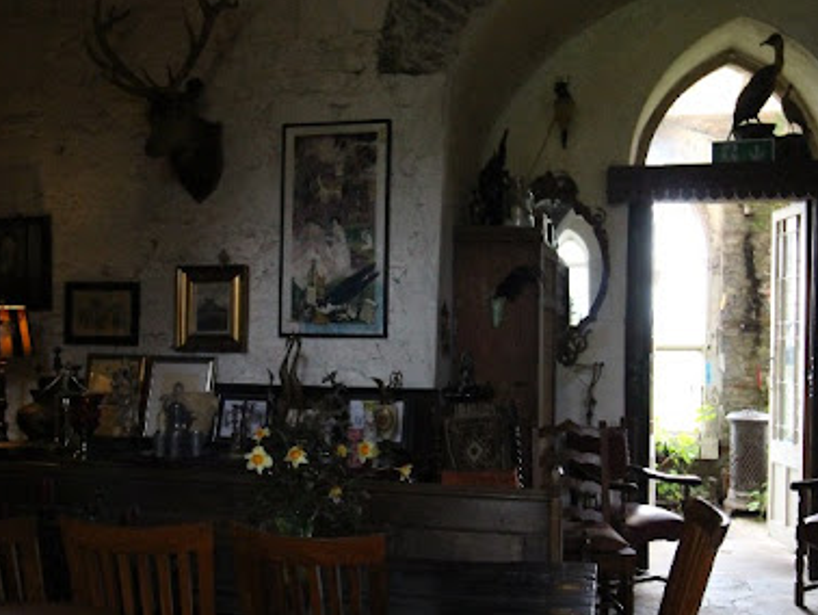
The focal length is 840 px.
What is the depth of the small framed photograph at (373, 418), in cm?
475.0
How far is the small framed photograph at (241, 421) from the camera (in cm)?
492.6
